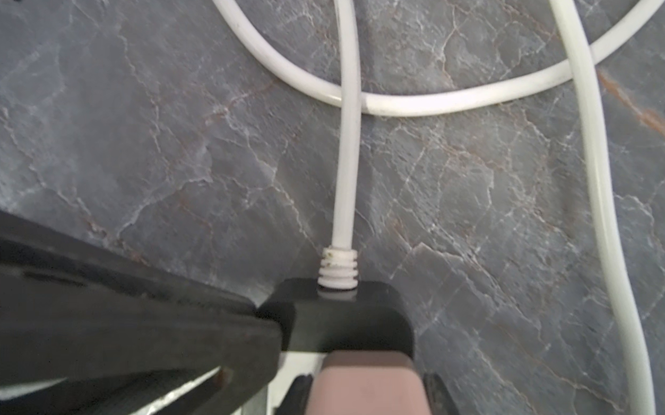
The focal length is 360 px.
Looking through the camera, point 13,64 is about 14.6 centimetres away.
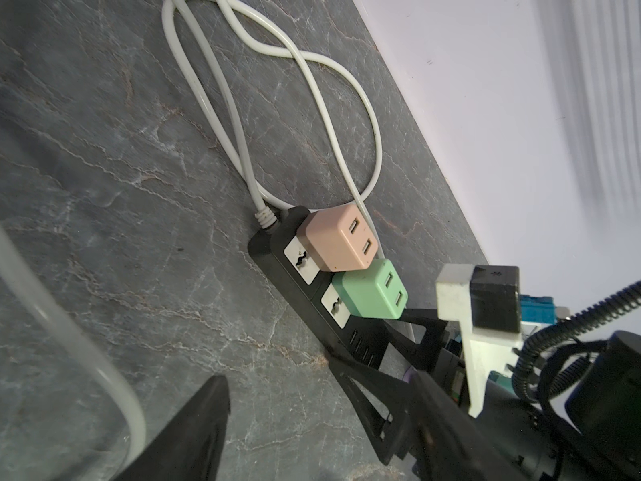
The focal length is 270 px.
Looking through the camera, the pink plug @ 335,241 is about 18.4 centimetres away.
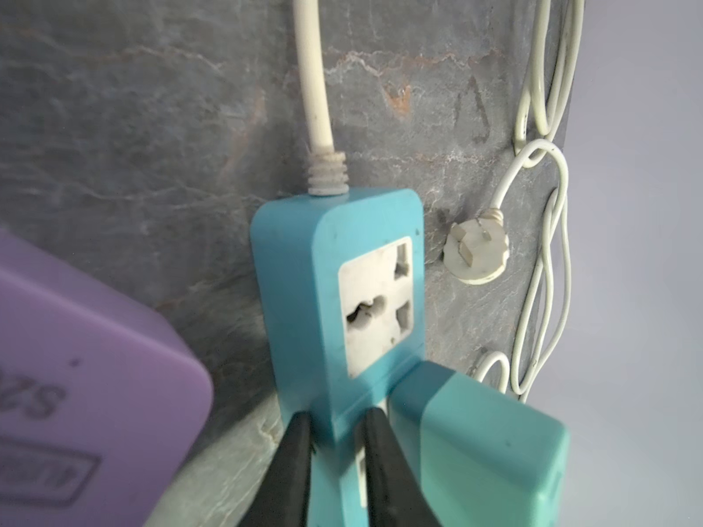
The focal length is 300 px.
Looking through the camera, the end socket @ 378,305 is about 9.3 centimetres away.
